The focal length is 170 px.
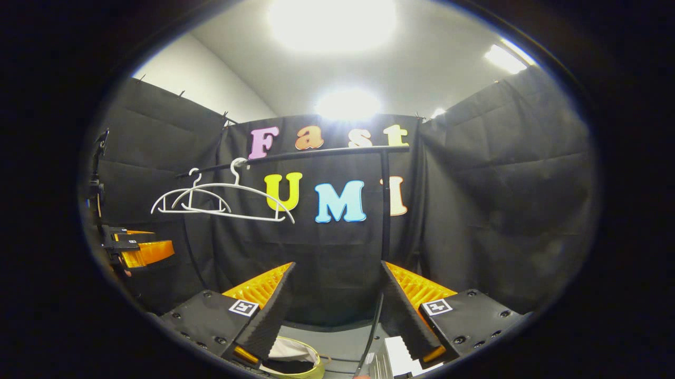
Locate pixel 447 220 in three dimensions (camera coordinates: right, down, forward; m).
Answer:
(0.594, 0.169, 0.770)

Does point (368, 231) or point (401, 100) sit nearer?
point (368, 231)

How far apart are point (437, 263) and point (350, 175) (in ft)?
2.800

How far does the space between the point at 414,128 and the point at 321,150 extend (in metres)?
1.137

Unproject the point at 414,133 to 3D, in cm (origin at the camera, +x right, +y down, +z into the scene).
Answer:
(59.4, -52.9, 115.0)

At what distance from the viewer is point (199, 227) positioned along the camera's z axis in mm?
897

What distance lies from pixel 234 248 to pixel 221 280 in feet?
1.174

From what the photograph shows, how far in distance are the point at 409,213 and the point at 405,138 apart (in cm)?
63.5

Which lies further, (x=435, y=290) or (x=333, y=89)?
(x=333, y=89)

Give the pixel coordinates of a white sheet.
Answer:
(401,362)

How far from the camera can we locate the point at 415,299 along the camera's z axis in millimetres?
74

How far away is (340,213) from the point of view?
3.597ft

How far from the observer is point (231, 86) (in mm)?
1567

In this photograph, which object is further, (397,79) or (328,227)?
(397,79)

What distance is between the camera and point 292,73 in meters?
1.712

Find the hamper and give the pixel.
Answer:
(300, 365)

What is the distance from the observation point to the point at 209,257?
900mm

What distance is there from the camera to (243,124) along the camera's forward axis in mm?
1334

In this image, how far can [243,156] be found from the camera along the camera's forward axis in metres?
1.251
